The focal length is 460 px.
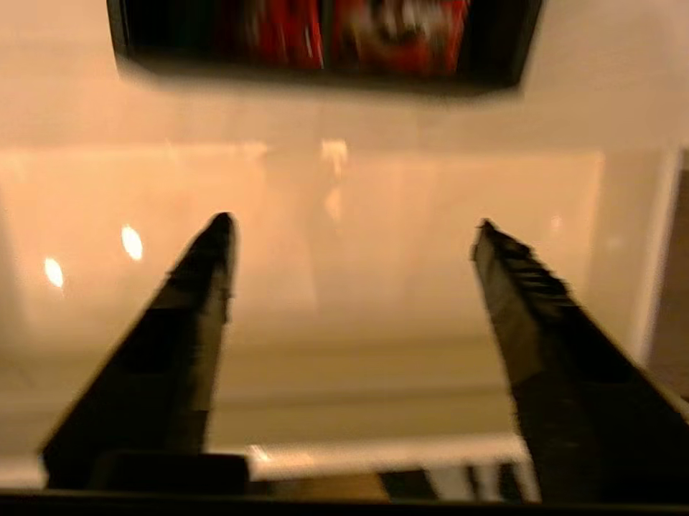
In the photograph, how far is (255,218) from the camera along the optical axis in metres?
0.337

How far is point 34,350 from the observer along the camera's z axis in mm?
361

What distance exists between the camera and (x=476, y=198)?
1.136ft

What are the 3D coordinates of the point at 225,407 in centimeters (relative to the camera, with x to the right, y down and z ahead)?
(-9.3, 11.6, 35.2)

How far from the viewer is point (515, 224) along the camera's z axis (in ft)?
1.175

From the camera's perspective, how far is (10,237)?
32.7 centimetres

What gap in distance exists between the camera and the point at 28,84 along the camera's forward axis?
215mm

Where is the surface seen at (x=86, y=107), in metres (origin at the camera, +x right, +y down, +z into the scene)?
(-0.128, -0.075, 0.220)

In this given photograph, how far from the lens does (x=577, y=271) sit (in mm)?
380

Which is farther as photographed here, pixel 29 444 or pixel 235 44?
pixel 29 444

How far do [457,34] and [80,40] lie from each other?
18.0cm

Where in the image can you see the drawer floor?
(357, 302)

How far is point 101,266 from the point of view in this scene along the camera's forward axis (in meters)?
0.341

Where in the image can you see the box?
(324,44)

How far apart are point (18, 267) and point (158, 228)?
4.56 inches

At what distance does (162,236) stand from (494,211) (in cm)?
24.8

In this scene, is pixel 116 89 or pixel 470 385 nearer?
pixel 116 89

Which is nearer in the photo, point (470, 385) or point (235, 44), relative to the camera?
point (235, 44)

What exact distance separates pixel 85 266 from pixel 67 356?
0.086 metres
